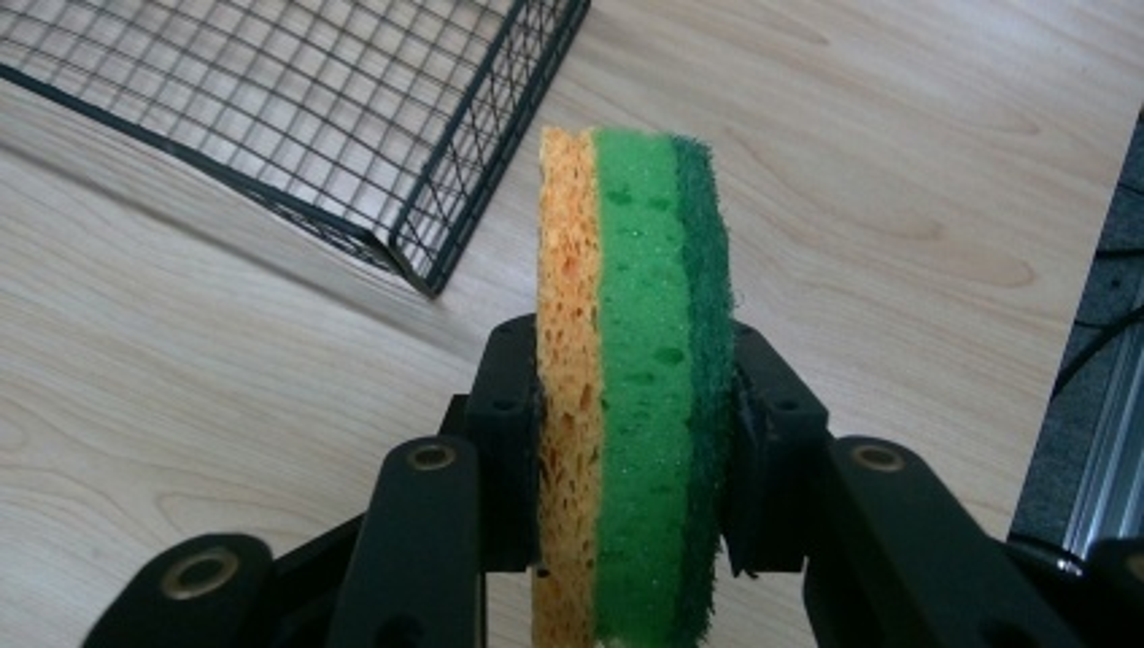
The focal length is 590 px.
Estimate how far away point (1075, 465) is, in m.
0.824
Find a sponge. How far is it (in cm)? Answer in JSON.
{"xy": [632, 295], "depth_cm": 7.8}
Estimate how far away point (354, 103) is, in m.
0.236
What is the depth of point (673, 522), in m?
0.078
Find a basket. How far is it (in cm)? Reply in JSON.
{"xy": [346, 106], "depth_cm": 23.7}
